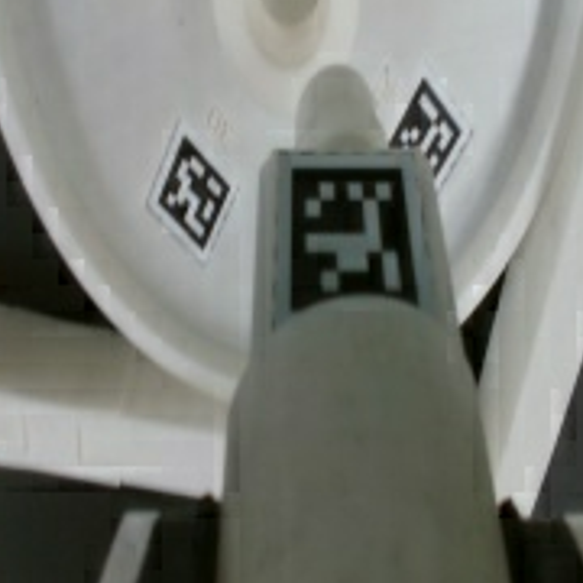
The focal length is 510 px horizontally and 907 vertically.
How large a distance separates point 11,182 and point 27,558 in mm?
115

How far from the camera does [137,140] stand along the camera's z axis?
7.54 inches

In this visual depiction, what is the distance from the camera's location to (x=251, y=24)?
0.580 feet

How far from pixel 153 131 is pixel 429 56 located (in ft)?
0.333

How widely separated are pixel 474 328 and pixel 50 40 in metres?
0.175

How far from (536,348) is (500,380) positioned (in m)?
0.023

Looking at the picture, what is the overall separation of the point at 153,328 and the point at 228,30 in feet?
0.230

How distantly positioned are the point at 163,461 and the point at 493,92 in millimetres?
149

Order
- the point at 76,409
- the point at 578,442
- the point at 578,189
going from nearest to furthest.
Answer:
the point at 578,189, the point at 76,409, the point at 578,442

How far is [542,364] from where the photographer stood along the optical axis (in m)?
0.188

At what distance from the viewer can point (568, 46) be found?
0.169 meters

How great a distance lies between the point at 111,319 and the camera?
0.198 m

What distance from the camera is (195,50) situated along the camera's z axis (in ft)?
0.598

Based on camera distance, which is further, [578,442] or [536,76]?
[578,442]

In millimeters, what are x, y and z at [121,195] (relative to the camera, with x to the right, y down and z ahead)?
(-63, -20, 196)

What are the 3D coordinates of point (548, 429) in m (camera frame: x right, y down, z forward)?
(0.102, 0.031, 0.197)

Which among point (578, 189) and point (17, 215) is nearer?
point (578, 189)

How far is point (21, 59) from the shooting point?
176 millimetres

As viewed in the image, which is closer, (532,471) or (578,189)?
(578,189)

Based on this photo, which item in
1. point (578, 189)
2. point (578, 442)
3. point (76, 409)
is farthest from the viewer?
point (578, 442)

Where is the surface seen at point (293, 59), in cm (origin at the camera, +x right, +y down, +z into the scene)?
(0.1, -4.4, 17.4)

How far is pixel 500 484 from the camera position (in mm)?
207

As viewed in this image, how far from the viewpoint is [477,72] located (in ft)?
0.602
